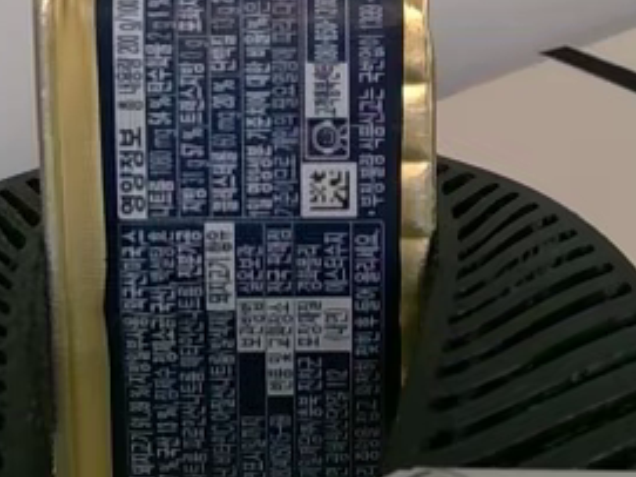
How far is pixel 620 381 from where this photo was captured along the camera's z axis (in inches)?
3.54

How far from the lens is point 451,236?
0.112 meters

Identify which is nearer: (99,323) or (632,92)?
(99,323)

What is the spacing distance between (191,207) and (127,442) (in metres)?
0.029

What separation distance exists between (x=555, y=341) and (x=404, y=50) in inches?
1.42

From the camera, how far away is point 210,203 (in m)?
0.104

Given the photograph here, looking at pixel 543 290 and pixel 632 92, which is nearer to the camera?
pixel 543 290

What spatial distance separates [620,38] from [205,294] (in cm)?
56.6

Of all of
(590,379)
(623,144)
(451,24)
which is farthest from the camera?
(451,24)

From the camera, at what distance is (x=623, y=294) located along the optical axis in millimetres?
102

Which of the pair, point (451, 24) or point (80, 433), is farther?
point (451, 24)

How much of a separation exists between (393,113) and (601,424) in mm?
40

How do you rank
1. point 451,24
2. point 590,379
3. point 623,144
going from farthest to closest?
point 451,24, point 623,144, point 590,379

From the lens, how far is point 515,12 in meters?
0.596

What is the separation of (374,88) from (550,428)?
0.137 feet

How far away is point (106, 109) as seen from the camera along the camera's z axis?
0.335 ft

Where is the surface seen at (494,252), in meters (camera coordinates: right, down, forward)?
(0.021, 0.002, 0.110)

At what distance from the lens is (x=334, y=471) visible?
0.369 ft

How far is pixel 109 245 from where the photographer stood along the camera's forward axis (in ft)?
0.343

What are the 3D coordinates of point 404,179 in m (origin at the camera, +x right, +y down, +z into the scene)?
(0.010, -0.007, 0.106)

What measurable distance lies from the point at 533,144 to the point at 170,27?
418 millimetres

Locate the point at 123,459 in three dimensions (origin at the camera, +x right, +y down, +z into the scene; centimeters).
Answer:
(-2.3, 2.6, 11.0)

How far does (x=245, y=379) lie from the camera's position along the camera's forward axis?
10.9 cm
